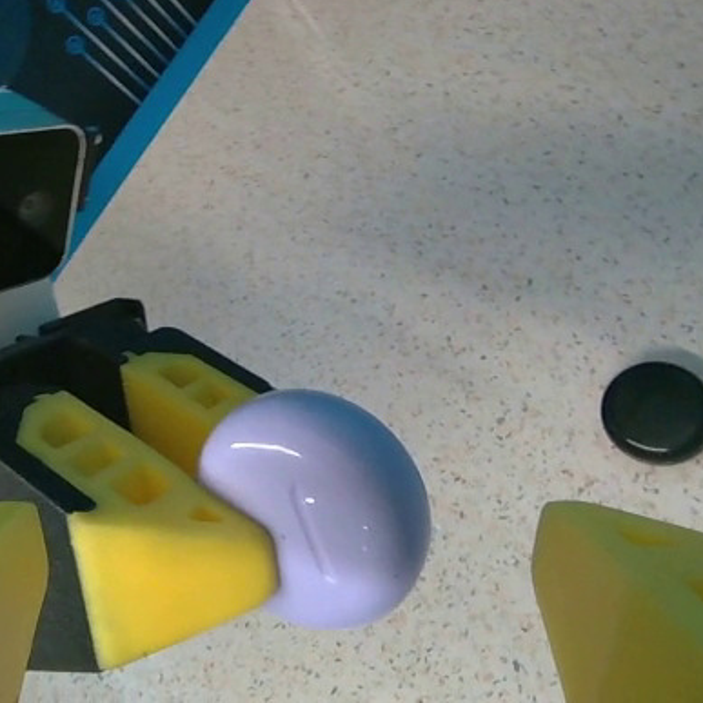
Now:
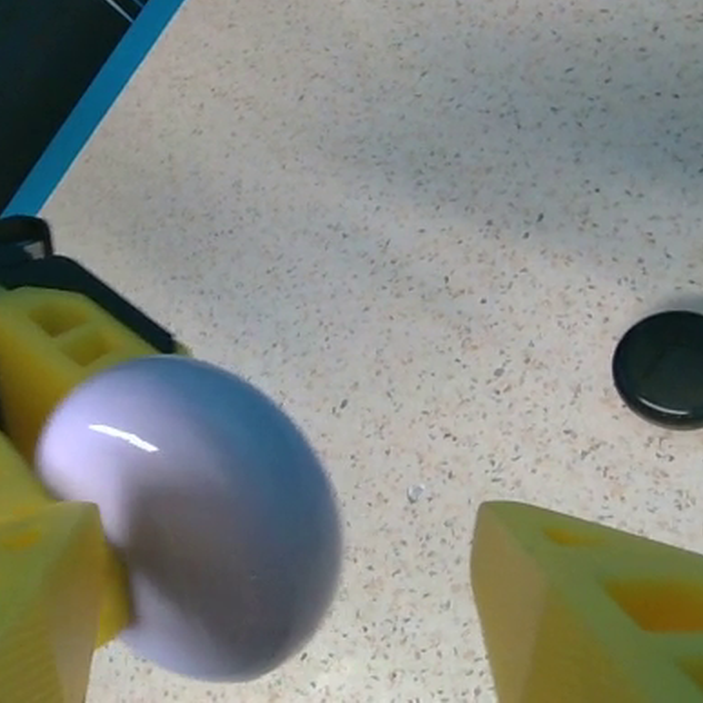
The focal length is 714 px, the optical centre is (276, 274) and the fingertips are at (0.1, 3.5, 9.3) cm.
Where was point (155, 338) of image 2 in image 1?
[257, 386]
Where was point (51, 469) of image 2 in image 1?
[211, 480]
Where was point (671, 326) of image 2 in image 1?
[649, 375]
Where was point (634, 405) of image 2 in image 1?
[622, 446]
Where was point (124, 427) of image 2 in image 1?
[275, 443]
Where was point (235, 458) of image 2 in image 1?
[365, 466]
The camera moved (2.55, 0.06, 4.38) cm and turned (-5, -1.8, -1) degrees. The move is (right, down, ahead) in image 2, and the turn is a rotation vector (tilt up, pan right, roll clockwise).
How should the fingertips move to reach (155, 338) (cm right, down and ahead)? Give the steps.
In image 1: (257, 386)
Lens distortion: small
With the camera's turn undone = (257, 386) rotated by (5, 1.8, 1) degrees = (278, 323)
Disparity in x = 278 - 155 = 123 px
Pixels from centre = 278 - 276 = 2 px
Depth = (focal length * move right - pixels from centre * move ahead) / disparity = (714 * 2.55 - 2 * 4.38) / 123 = (1820.7 - 8.76) / 123 = 1811.94 / 123 = 14.7 cm
Right of the camera = (x - centre x) * depth / focal length = (155 - 276) * 14.7 / 714 = -2.5 cm
Down from the camera = (y - centre y) * depth / focal length = (338 - 274) * 14.7 / 714 = 1.3 cm
From the fingertips = (right, down, depth) - fingertips = (-2.5, 1.3, 14.7) - (0.1, 3.5, 9.3) = (-2.6, -2.2, 5.4) cm
Between the fingers? no
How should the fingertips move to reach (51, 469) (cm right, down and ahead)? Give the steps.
In image 1: (211, 480)
Lens distortion: small
With the camera's turn undone = (211, 480) rotated by (5, 1.8, 1) degrees = (232, 413)
Disparity in x = 232 - 51 = 181 px
Pixels from centre = 232 - 276 = -44 px
Depth = (focal length * move right - pixels from centre * move ahead) / disparity = (714 * 2.55 - (-44) * 4.38) / 181 = (1820.7 - (-192.72)) / 181 = 2013.42 / 181 = 11.1 cm
Right of the camera = (x - centre x) * depth / focal length = (51 - 276) * 11.1 / 714 = -3.5 cm
Down from the camera = (y - centre y) * depth / focal length = (469 - 274) * 11.1 / 714 = 3.0 cm
From the fingertips = (right, down, depth) - fingertips = (-3.5, 3.0, 11.1) - (0.1, 3.5, 9.3) = (-3.6, -0.5, 1.8) cm
Between the fingers? no
